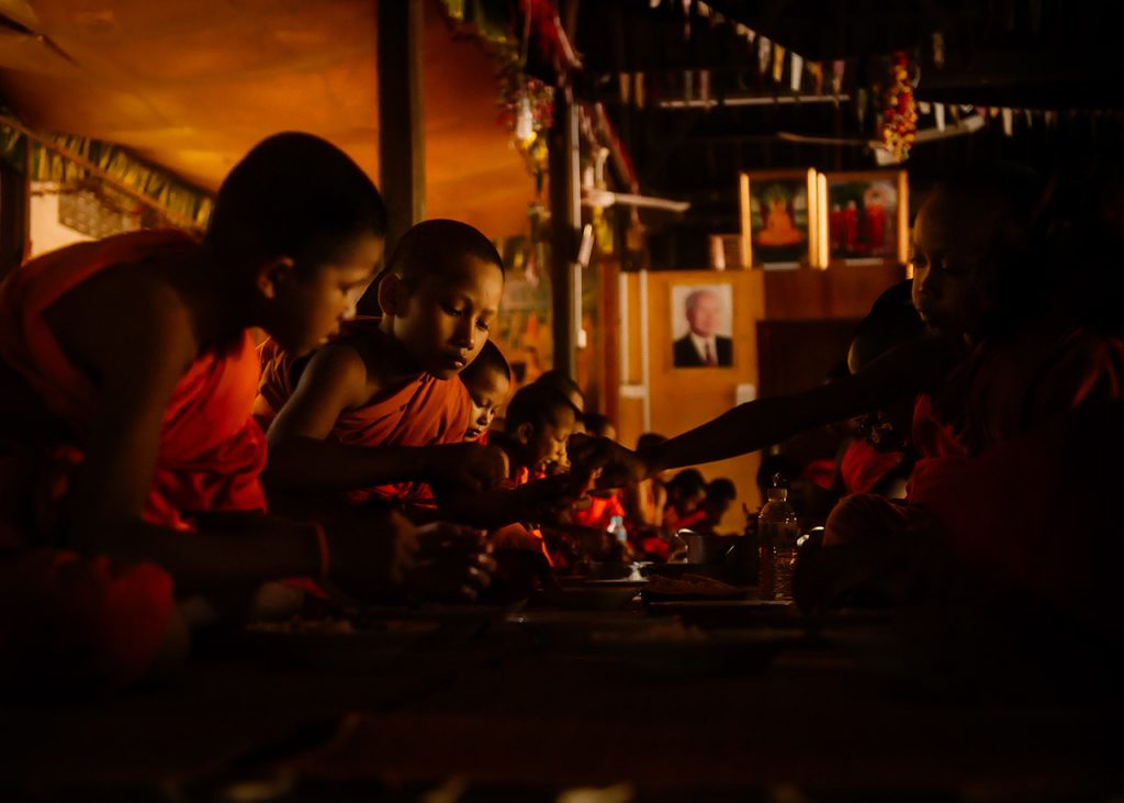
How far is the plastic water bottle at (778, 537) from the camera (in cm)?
311.7
